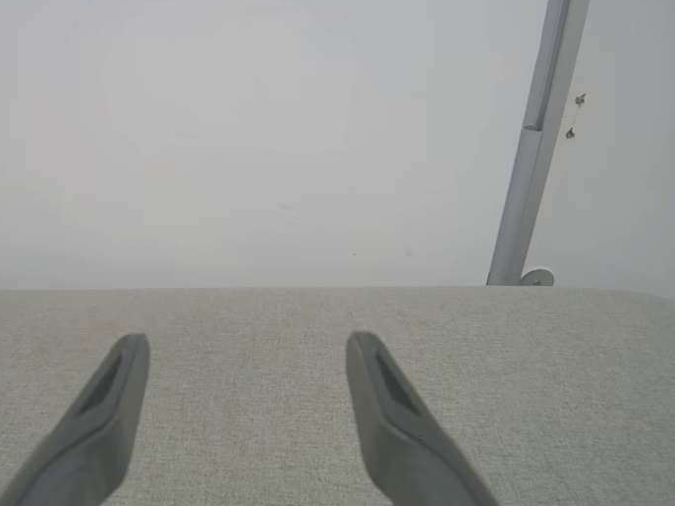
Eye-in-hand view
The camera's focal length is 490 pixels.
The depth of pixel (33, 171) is 20.7 inches.
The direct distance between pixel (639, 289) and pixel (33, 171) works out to 31.4 inches.
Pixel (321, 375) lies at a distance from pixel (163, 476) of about 4.9 inches.
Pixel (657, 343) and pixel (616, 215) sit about 12.6 inches from each other.
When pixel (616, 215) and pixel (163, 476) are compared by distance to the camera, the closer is pixel (163, 476).
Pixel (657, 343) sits 16.1 inches from the camera.
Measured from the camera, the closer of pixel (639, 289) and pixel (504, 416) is pixel (504, 416).
